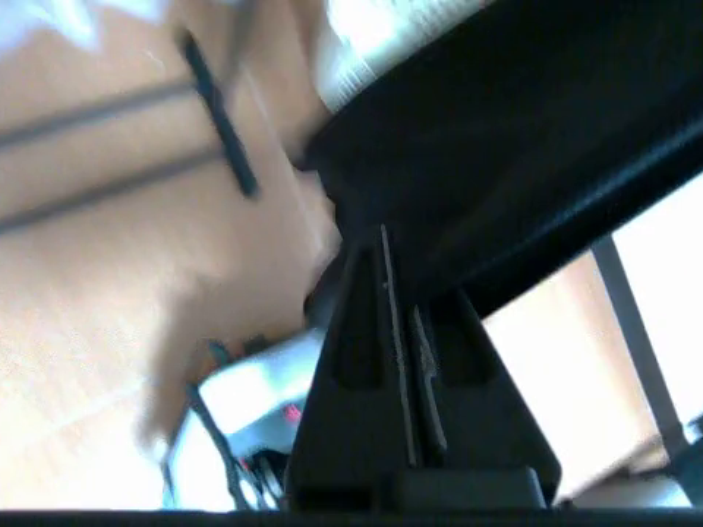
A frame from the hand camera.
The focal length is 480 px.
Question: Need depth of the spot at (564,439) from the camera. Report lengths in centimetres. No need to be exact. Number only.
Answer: 136

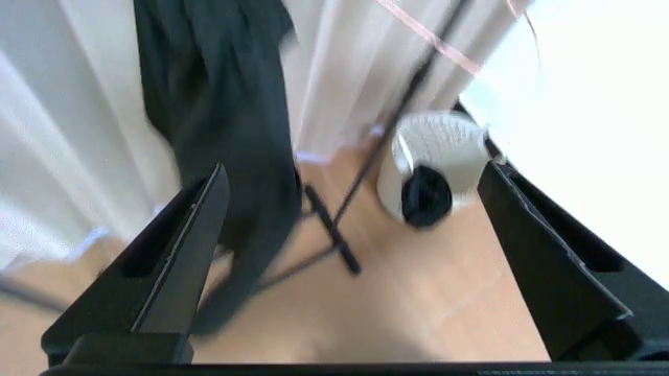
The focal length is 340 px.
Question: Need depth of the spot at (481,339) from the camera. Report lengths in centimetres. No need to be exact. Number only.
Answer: 126

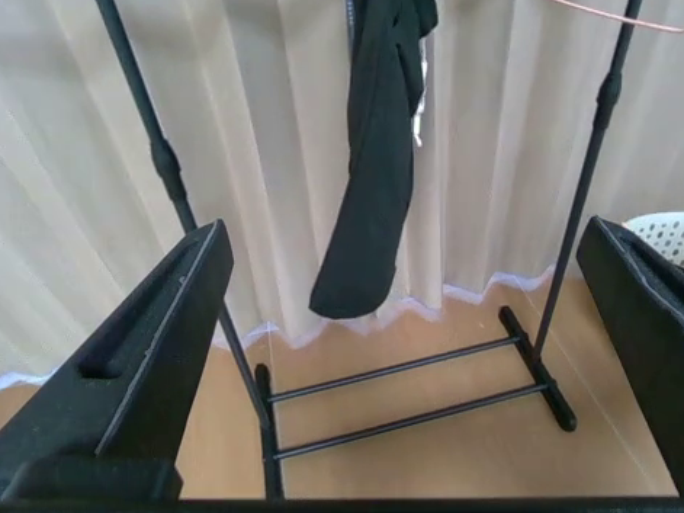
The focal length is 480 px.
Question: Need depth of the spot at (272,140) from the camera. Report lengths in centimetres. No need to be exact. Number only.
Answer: 110

